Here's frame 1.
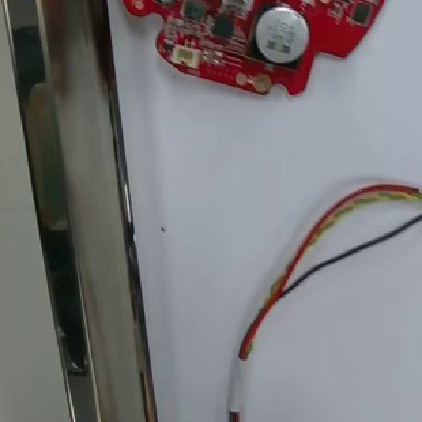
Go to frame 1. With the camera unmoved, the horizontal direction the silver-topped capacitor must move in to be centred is left.
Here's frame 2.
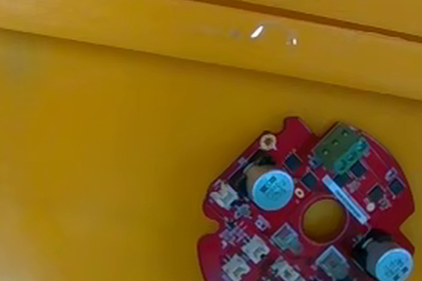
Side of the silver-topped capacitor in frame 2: right.
